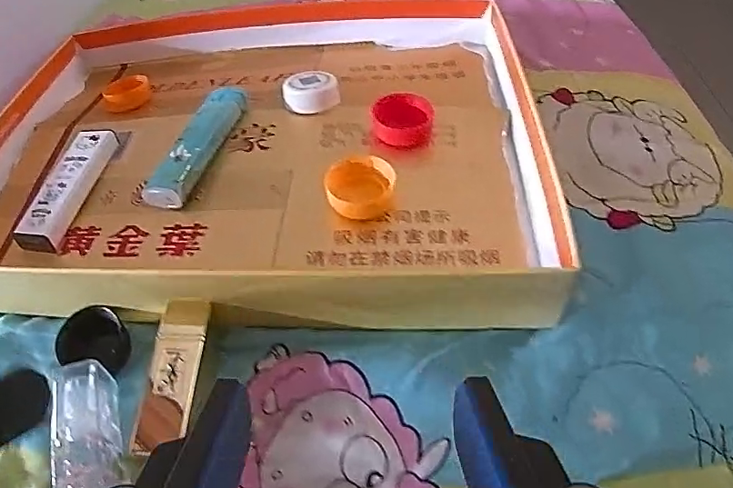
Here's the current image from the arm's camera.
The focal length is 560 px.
- If a sheet slid horizontally across the camera's lens and covered the red cap located at <399, 114> before the teal lighter, which side did it come in from, right or left?
- Right.
- If I drag the teal lighter straight toward the white cap located at <304, 90>, which way does it move in the image, right or left?
- Right.
- In pixel coordinates where y counts downward from the top row, which of the teal lighter or the white cap located at <304, 90> has the larger y value?
- The teal lighter.
